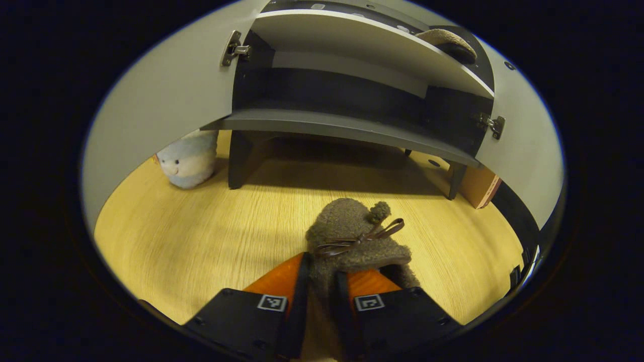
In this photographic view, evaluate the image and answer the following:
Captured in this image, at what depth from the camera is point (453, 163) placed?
0.877 ft

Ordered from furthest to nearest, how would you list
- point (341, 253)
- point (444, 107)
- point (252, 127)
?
point (444, 107) > point (252, 127) > point (341, 253)

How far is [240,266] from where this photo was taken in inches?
5.52

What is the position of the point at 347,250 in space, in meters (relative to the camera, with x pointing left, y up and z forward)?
(-0.020, -0.056, 0.110)

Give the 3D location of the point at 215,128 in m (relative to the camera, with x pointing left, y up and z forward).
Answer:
(0.137, 0.082, 0.166)

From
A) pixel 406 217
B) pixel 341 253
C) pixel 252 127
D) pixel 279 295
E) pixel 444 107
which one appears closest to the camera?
pixel 279 295

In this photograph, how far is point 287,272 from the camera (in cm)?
9.9

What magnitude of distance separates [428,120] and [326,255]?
568 millimetres

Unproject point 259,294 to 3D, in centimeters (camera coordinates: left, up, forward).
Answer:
(3.3, -6.7, 6.2)

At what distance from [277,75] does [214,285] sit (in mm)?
545

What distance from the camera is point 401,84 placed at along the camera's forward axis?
38.8cm

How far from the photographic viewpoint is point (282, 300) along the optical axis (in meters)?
0.060

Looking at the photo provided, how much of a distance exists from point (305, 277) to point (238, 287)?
0.090 m

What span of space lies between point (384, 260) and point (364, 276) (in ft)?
0.066

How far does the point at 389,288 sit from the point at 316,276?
0.054 metres

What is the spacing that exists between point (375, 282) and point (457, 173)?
1.157ft

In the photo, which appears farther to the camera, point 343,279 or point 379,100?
point 379,100

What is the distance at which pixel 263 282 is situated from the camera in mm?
82

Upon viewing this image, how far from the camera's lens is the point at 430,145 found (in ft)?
0.695

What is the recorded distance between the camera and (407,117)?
18.93 inches

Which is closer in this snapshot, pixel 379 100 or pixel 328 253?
pixel 328 253

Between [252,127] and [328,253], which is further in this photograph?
[252,127]

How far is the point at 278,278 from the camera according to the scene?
89 mm
